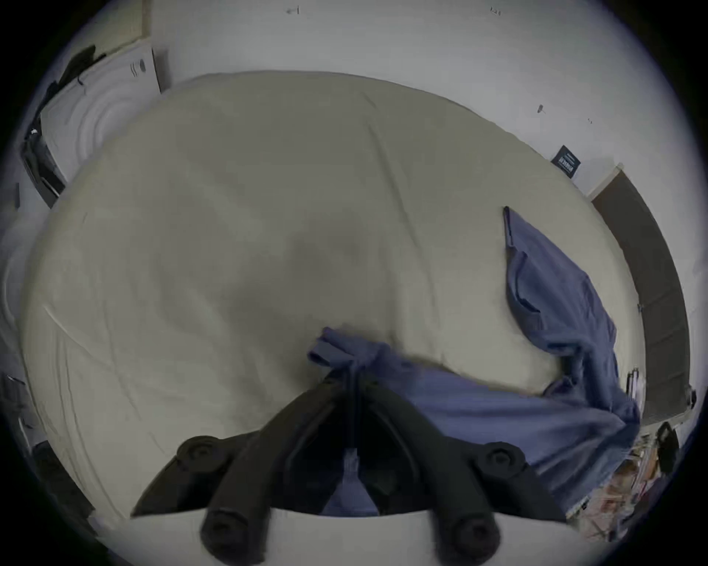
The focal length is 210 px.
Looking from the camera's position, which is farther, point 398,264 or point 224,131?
point 224,131

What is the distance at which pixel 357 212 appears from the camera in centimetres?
16.5

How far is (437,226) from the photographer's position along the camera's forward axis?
0.584 ft

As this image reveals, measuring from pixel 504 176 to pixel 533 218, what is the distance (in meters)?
0.100

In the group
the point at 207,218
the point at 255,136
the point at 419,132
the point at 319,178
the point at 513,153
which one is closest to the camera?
the point at 207,218

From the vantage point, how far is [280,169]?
0.174 metres

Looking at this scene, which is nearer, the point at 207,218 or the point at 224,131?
the point at 207,218

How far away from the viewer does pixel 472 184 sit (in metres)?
0.222

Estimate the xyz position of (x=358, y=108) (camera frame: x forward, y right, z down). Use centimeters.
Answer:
(28.4, 0.7, -30.8)

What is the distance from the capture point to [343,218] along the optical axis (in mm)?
161

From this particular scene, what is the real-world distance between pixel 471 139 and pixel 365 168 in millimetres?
330

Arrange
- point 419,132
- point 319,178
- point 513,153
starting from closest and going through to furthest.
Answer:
point 319,178
point 419,132
point 513,153

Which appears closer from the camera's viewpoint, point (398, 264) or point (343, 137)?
point (398, 264)

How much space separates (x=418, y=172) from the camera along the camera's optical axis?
0.681ft

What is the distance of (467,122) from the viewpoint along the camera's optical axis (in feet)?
1.321

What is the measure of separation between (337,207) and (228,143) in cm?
18.0

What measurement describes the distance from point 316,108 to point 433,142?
19.6cm

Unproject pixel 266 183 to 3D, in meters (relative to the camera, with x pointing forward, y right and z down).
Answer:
(0.163, -0.079, -0.090)

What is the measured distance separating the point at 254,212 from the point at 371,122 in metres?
0.243

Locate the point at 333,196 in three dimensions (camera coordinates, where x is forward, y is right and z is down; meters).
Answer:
(0.167, -0.017, -0.074)

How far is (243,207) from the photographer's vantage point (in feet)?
0.492

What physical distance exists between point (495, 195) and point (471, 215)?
9.0 cm

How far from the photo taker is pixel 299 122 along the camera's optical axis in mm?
227
